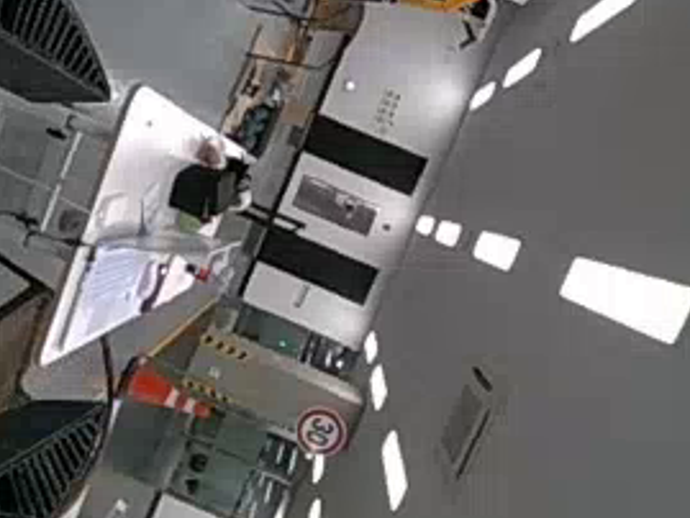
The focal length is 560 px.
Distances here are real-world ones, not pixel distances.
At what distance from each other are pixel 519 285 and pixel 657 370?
197.3 cm

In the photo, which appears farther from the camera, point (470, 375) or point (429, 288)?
point (429, 288)

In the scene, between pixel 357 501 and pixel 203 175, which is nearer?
pixel 203 175

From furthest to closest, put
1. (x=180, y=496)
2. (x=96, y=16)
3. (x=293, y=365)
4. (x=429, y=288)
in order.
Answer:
1. (x=180, y=496)
2. (x=293, y=365)
3. (x=429, y=288)
4. (x=96, y=16)

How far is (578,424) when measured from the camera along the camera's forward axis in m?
2.94

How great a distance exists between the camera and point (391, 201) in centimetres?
994.6

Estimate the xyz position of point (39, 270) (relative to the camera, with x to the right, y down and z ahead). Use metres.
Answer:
(-1.402, 0.053, 2.453)

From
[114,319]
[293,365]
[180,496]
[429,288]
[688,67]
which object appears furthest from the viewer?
[180,496]

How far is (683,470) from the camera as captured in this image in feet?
7.08

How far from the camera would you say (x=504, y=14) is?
9.81m

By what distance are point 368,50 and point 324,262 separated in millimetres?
3826

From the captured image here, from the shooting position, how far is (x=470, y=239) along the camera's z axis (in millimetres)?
6463

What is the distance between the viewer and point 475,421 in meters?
4.12

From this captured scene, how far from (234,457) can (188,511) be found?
1.26 meters

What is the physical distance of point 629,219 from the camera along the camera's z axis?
10.831ft

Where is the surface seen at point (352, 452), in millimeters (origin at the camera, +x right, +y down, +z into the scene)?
(89, 2558, 7370)

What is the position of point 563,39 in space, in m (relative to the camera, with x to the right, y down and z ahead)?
(2.392, -2.425, 6.222)

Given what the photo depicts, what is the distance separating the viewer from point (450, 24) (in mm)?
9771

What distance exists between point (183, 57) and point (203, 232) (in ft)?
5.22

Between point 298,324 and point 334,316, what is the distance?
0.65 meters

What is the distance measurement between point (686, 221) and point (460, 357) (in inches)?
102.90

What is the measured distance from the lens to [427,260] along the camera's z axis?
8.14 m
